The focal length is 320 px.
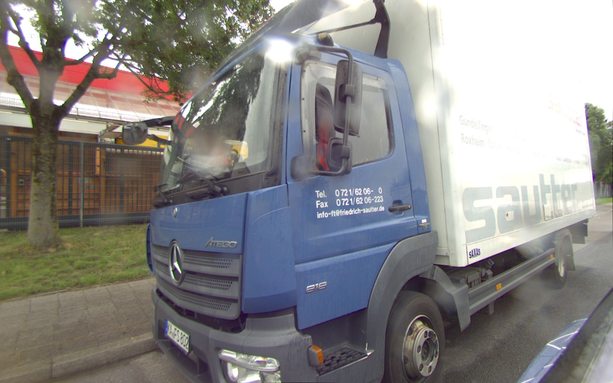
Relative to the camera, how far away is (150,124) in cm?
321

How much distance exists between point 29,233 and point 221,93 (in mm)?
6253

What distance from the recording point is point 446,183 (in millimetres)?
2620

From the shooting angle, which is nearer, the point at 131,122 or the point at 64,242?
the point at 131,122

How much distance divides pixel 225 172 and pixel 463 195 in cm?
191

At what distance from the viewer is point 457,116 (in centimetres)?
264

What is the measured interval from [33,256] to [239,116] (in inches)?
206

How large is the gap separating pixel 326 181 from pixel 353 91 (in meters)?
0.58

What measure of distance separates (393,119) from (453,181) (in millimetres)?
745

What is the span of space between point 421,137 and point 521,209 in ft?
5.19

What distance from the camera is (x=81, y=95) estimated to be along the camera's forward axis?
266 inches

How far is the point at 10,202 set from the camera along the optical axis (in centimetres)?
828

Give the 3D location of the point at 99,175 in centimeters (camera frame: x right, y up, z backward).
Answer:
(-613, 36, -956)

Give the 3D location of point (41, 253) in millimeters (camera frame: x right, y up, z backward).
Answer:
(-5031, -1217, -6118)

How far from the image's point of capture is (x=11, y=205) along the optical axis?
29.0 feet

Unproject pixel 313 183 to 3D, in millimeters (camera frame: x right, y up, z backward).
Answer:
(53, 20, -1556)

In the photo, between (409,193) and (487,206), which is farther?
(487,206)

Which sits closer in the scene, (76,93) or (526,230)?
(526,230)

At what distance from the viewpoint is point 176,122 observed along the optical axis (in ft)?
10.4

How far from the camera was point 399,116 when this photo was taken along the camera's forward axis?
243cm

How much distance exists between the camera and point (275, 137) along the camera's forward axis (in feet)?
5.61

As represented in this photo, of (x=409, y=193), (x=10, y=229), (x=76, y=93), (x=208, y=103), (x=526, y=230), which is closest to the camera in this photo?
(x=409, y=193)

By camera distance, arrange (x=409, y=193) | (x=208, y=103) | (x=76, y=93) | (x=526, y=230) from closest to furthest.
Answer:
(x=409, y=193) < (x=208, y=103) < (x=526, y=230) < (x=76, y=93)
